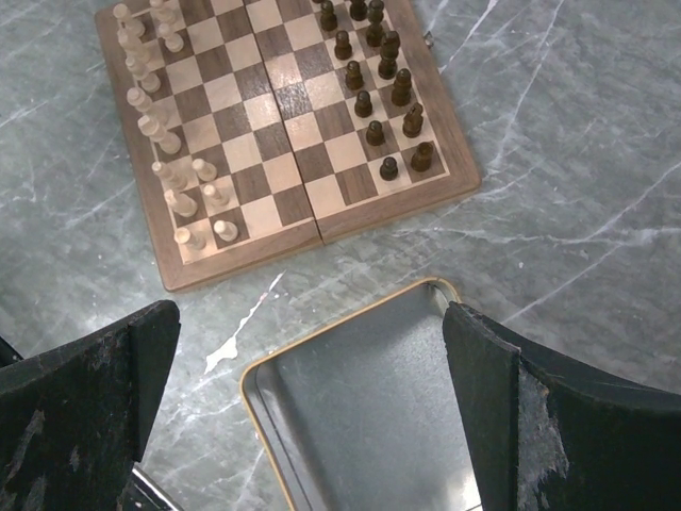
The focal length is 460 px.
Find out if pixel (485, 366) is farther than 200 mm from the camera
nope
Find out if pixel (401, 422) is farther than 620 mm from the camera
nope
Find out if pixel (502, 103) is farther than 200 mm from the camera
yep
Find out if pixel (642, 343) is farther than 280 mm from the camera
yep
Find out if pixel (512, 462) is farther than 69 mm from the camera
yep
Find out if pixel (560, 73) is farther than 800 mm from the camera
nope
